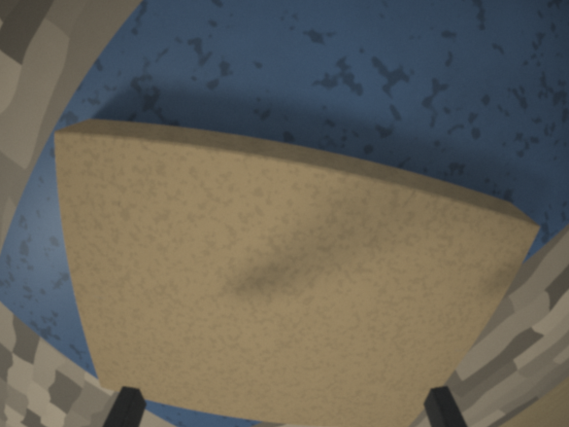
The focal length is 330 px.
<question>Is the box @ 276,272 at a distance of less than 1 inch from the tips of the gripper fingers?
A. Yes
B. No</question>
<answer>B</answer>
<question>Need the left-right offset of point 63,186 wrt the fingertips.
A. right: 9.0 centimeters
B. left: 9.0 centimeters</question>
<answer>B</answer>
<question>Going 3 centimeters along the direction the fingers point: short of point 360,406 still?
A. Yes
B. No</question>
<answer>A</answer>
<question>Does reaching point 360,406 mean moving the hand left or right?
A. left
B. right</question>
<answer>B</answer>
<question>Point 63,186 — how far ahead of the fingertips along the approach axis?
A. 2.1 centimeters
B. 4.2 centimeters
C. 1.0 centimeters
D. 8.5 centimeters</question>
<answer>B</answer>
